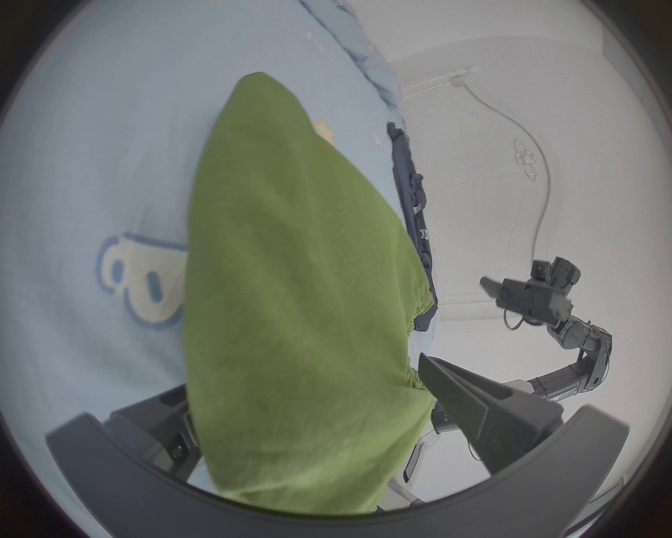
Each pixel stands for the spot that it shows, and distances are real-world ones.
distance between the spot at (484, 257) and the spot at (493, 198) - 0.27 m.
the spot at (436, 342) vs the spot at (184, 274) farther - The spot at (436, 342).
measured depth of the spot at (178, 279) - 0.06 m.
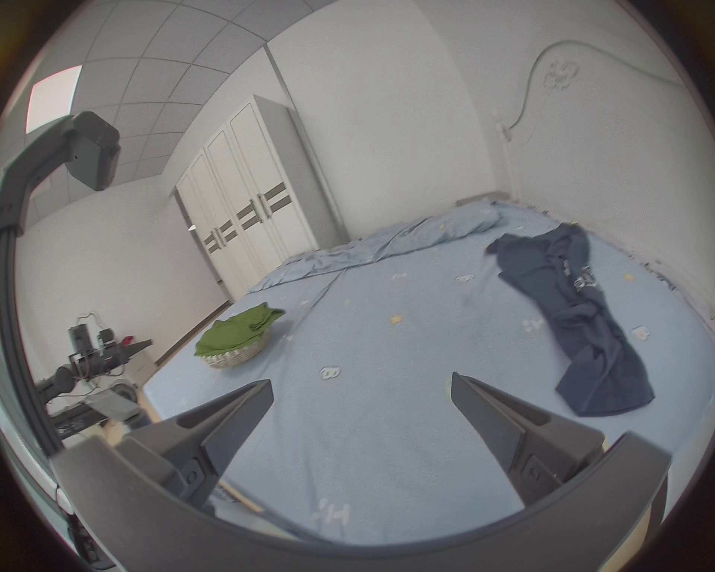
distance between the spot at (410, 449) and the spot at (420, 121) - 2.05 m.
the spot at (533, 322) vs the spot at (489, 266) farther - The spot at (489, 266).
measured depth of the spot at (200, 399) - 0.42 m.
